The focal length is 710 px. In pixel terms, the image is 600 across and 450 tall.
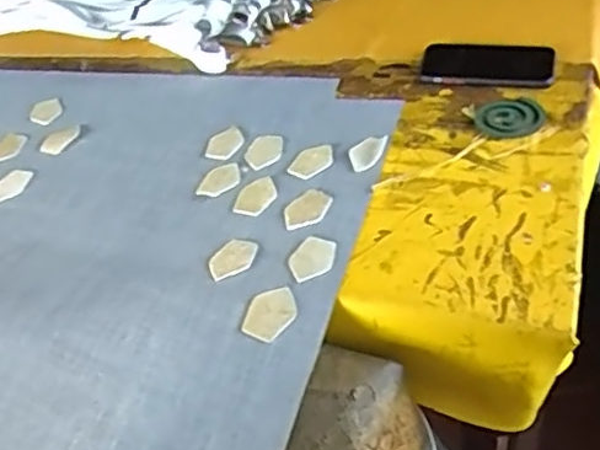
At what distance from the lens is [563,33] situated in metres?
0.900

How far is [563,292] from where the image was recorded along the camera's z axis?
23.08 inches

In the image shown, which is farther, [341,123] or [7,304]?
[341,123]

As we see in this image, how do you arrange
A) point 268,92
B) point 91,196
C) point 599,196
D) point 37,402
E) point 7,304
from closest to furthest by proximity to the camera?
point 37,402, point 7,304, point 91,196, point 268,92, point 599,196

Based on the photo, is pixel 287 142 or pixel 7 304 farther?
pixel 287 142

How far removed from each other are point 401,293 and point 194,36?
0.516 meters

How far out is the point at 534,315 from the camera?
22.53 inches

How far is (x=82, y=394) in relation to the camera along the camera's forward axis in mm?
566

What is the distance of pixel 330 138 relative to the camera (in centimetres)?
78.0

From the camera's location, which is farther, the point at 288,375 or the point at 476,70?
the point at 476,70

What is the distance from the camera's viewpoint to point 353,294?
0.613 metres

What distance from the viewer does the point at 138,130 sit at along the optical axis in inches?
33.83

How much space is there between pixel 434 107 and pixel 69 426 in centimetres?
51.4

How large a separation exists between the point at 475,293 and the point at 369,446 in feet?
0.520

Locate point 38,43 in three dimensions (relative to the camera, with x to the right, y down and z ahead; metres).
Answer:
(-0.408, -0.283, 1.120)

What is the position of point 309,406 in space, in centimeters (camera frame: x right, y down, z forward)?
(0.7, 13.9, 54.5)

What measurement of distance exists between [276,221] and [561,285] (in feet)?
0.881

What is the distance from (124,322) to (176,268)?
79 millimetres

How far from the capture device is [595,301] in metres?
1.414

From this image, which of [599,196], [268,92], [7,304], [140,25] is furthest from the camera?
[599,196]

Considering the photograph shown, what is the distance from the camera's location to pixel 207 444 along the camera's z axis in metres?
0.535

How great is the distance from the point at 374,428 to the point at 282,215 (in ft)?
0.785

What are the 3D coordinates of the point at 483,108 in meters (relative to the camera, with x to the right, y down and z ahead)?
(0.205, -0.129, 0.796)
